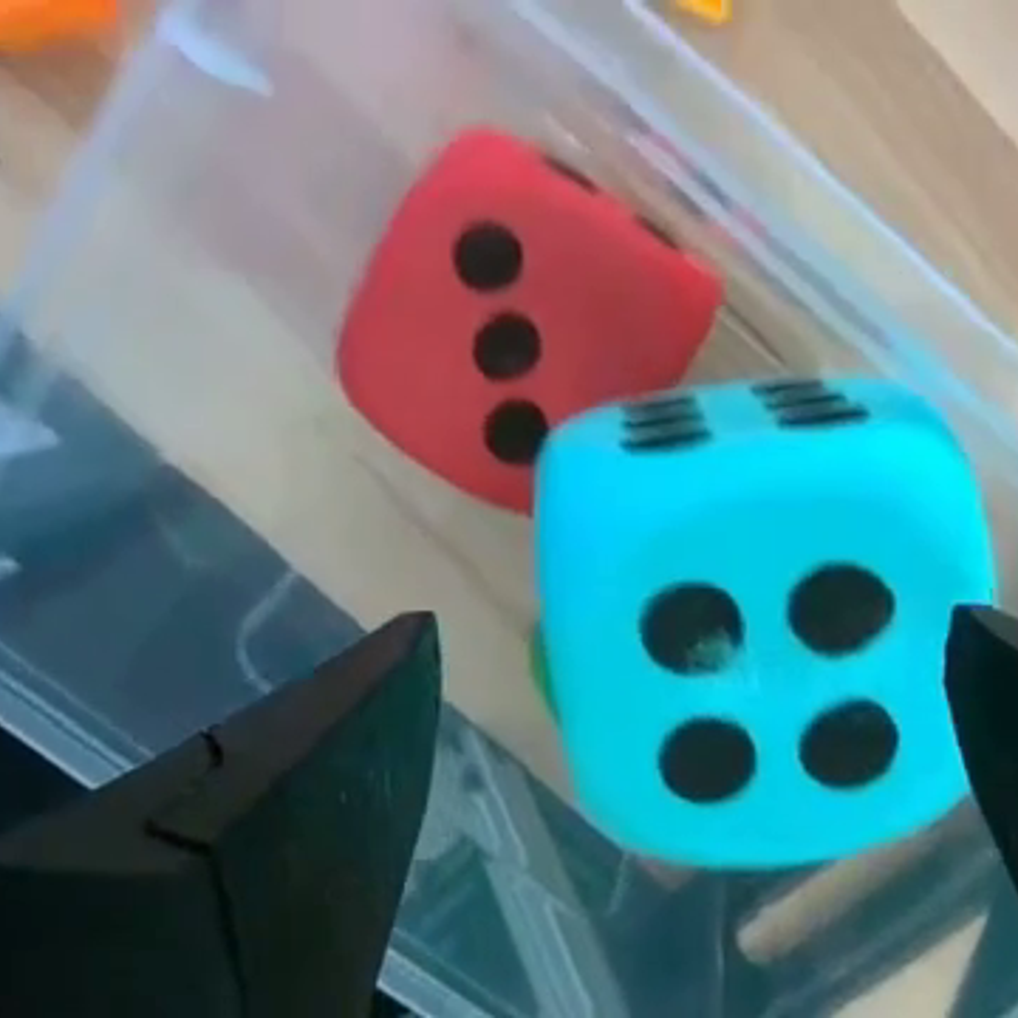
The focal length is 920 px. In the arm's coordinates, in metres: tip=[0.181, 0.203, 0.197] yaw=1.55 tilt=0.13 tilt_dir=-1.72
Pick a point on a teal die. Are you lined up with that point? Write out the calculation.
Teal die: pixel (759, 623)
Spot straight below the gripper: (726, 514)
Gap right in the image ≈ 0.006 m
Gap up in the image ≈ -0.019 m
Image right, in the arm's axes = (cos(yaw), sin(yaw)) = (cos(1.55), sin(1.55)) = (0.021, 1.000)
Image up, in the arm's axes = (-sin(yaw), cos(yaw)) = (-1.000, 0.021)
Move = gap right · image right + gap up · image up = 0.006 · (0.021, 1.000) + (-0.019) · (-1.000, 0.021) = (0.019, 0.006) m
Goal = tip + move = (0.181, 0.203) + (0.019, 0.006) = (0.200, 0.209) m
Distance to move = √(0.019² + 0.006²) = 0.01992 m
Lined up (within 0.02 m)? 0.01992 < 0.02, so yes
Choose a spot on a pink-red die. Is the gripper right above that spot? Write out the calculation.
Pink-red die: pixel (518, 312)
Spot straight below the gripper: (726, 514)
Gap right in the image ≈ -0.052 m
Gap up in the image ≈ 0.023 m
Image right, in the arm's axes = (cos(yaw), sin(yaw)) = (cos(1.55), sin(1.55)) = (0.021, 1.000)
Image up, in the arm's axes = (-sin(yaw), cos(yaw)) = (-1.000, 0.021)
Move = gap right · image right + gap up · image up = -0.052 · (0.021, 1.000) + 0.023 · (-1.000, 0.021) = (-0.024, -0.052) m
Goal = tip + move = (0.181, 0.203) + (-0.024, -0.052) = (0.157, 0.151) m
Distance to move = √((-0.024)² + (-0.052)²) = 0.057 m
Lined up (within 0.02 m)? 0.057 ≥ 0.02, so no
